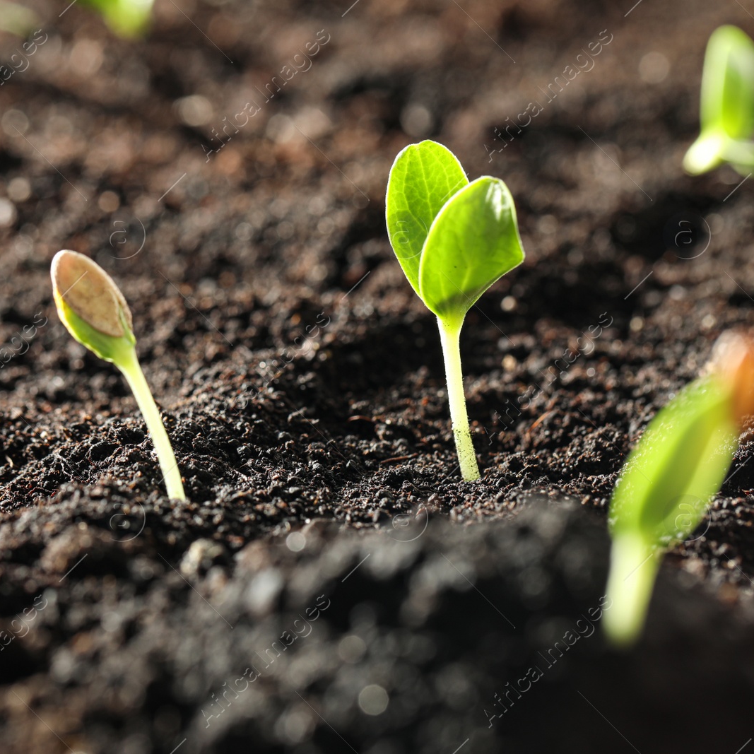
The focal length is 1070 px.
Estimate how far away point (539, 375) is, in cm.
20.6
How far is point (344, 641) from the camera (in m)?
0.125
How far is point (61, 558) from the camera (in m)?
0.145
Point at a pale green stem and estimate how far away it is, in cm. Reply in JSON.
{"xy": [458, 396], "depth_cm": 16.7}
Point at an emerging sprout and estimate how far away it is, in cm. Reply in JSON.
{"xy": [449, 254], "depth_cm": 15.1}
